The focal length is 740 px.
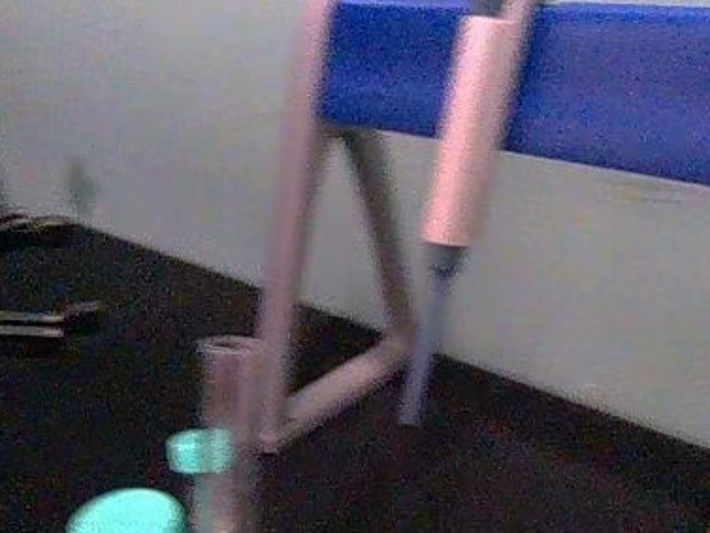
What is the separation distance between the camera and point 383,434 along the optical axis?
0.487m

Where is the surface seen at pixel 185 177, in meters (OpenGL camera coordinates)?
(-0.166, 0.086, -0.744)

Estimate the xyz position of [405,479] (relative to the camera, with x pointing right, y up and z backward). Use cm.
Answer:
(3.1, -13.0, -44.4)

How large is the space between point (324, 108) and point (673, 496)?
303 millimetres

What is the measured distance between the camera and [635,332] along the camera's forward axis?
47.8cm

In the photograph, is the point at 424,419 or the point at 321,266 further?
the point at 321,266

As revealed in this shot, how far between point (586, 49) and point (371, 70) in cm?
12.0

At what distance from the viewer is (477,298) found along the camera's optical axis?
55.3 cm

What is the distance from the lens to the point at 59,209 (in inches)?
36.54

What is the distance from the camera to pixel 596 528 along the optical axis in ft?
1.307

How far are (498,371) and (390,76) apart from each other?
25.9cm

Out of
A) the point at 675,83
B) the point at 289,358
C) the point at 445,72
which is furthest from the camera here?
the point at 289,358

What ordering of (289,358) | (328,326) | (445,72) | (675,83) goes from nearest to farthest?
(675,83) < (445,72) < (289,358) < (328,326)

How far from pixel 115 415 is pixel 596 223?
1.147ft

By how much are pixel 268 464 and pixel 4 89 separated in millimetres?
668

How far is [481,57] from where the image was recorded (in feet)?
1.070

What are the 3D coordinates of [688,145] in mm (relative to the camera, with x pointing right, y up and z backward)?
(135, 49, -300)

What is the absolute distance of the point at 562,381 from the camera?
0.526 metres

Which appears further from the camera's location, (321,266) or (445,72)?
(321,266)

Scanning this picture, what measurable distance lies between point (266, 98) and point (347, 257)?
0.148m

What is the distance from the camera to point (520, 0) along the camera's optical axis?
1.068ft

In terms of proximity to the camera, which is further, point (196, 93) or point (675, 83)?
point (196, 93)

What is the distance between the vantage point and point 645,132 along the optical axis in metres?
0.312
